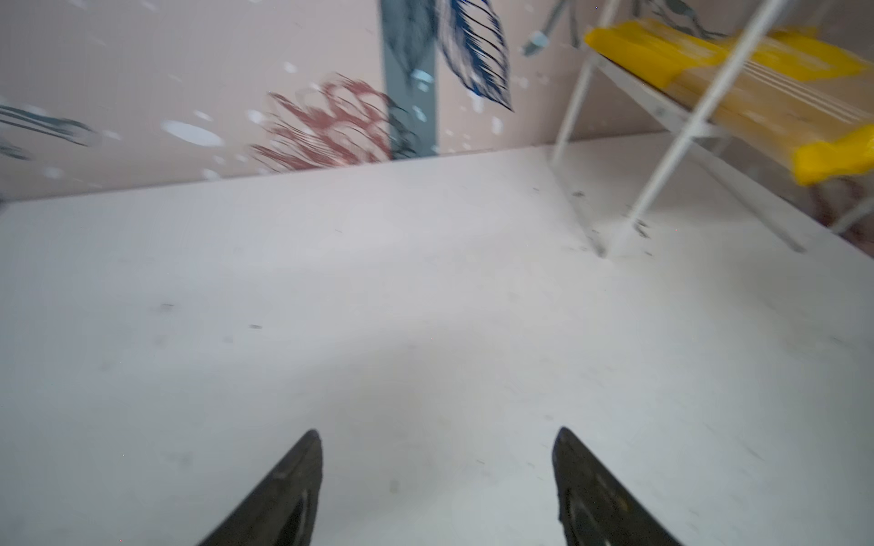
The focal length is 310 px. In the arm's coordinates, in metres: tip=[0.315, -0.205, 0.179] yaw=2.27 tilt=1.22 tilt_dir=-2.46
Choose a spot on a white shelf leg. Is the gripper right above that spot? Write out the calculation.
White shelf leg: at (763, 19)
Going straight down, the gripper lands at: (417, 518)
Gap right in the picture ≈ 0.229 m
Gap up in the picture ≈ 0.236 m
Picture right, in the arm's axes = (cos(yaw), sin(yaw)) = (cos(2.27), sin(2.27)) = (-0.644, 0.765)
Picture up, in the arm's axes = (-sin(yaw), cos(yaw)) = (-0.765, -0.644)
Move = gap right * picture right + gap up * picture up = 0.229 * (-0.644, 0.765) + 0.236 * (-0.765, -0.644) = (-0.328, 0.023) m
Goal = tip + move = (0.315, -0.205) + (-0.328, 0.023) = (-0.013, -0.182) m
Distance to move = sqrt((-0.328)^2 + 0.023^2) = 0.329 m
Lined up (within 0.02 m)? 0.329 >= 0.02, so no
